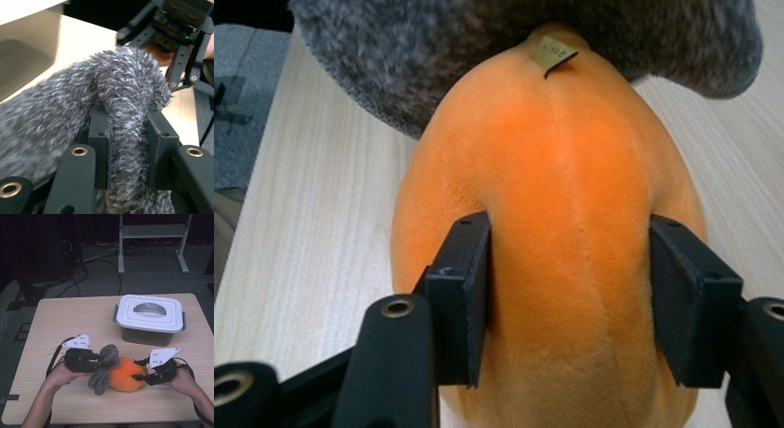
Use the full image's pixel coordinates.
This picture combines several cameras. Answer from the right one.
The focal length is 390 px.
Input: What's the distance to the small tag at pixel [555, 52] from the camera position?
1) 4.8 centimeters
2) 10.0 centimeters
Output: 2)
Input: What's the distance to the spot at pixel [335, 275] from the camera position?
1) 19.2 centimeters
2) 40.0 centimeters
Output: 1)
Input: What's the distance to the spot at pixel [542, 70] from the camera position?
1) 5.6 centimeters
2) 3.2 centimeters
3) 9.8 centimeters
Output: 3)
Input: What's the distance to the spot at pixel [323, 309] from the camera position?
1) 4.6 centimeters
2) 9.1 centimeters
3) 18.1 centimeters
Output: 3)
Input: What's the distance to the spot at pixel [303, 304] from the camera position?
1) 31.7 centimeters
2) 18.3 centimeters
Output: 2)
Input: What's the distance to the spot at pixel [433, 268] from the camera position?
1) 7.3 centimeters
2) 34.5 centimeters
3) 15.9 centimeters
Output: 1)
